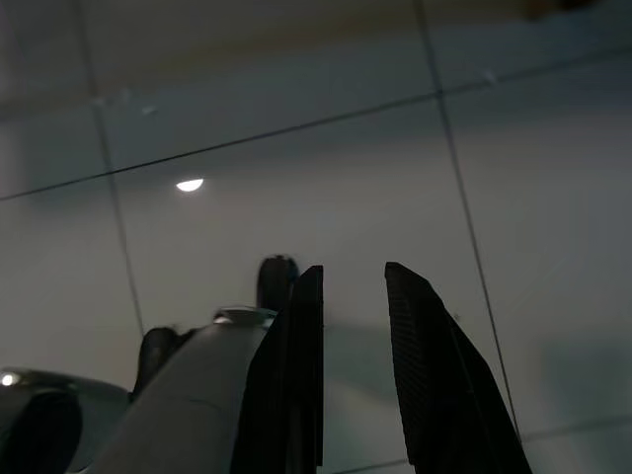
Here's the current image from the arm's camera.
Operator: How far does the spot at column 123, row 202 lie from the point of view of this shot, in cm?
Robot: 70.7
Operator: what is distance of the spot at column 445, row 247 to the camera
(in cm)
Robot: 66.8
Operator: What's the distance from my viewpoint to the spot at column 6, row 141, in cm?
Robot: 74.7
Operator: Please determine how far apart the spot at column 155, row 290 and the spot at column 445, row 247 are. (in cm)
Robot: 50.4
